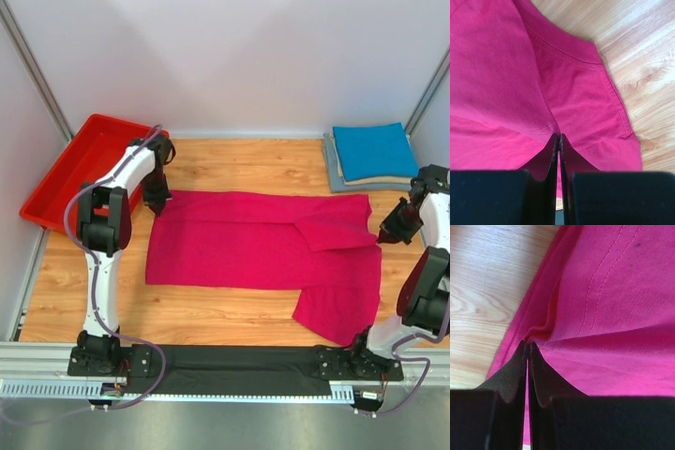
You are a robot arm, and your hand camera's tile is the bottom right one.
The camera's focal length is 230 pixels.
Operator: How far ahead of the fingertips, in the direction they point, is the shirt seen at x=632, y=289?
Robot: approx. 0.8 cm
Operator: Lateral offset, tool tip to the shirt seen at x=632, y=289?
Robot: right 5.5 cm
